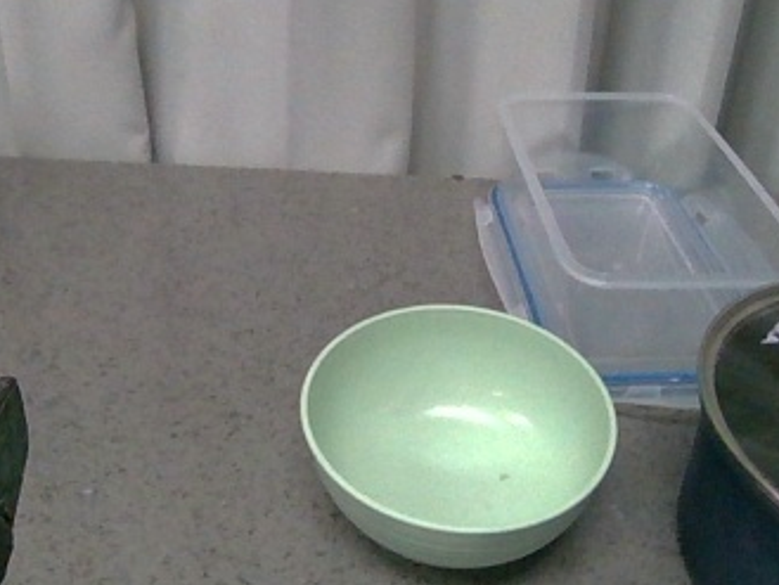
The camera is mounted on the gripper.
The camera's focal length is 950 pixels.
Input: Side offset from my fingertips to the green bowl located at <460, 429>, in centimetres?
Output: 6 centimetres to the right
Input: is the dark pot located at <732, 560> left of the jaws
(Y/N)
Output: N
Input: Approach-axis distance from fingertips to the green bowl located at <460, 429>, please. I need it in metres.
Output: 0.26 metres
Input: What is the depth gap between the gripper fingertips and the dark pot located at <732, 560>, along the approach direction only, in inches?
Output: 6 inches
